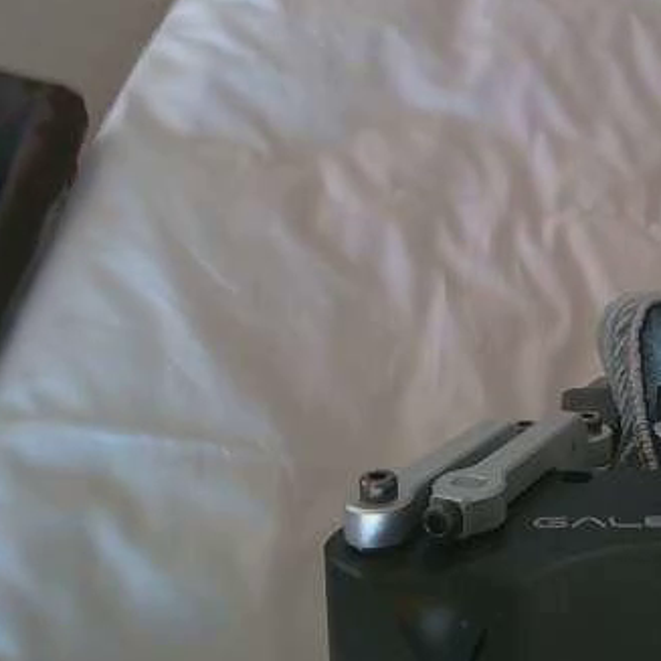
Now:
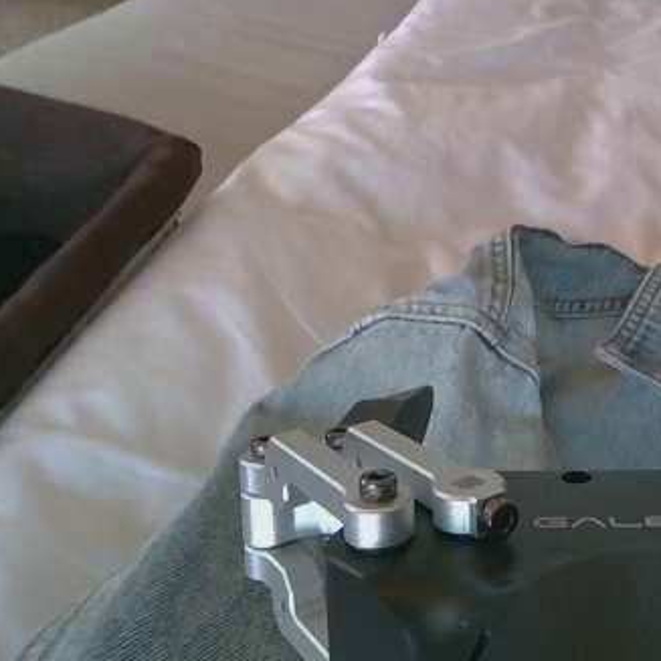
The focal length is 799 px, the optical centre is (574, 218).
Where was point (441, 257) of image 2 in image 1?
[338, 174]
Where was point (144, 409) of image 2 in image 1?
[92, 385]
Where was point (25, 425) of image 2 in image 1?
out of view
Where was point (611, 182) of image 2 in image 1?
[493, 56]
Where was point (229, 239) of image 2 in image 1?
[130, 193]
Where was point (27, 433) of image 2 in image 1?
out of view
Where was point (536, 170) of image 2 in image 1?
[419, 53]
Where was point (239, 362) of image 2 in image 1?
[164, 325]
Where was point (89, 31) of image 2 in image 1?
out of view
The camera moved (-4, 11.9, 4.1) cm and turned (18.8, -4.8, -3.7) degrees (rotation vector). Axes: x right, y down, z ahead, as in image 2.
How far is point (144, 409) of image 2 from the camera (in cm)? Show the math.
In image 1: (92, 385)
Lens distortion: small
Corrected for the turn = (92, 385) rotated by (-18.8, 4.8, 3.7) degrees = (108, 639)
Shift in y = 639 − 409 = 230 px
Pixels from centre = 639 − 218 = 421 px
Depth = (focal length × move down − pixels from centre × move ahead) ÷ shift = (799 × 11.9 − 421 × 4.1) ÷ 230 = (9508.1 − 1726.1) ÷ 230 = 7782 ÷ 230 = 33.8 cm
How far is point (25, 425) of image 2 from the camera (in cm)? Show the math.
In image 1: out of view, so can't triangulate
Depth ≈ 31.6 cm
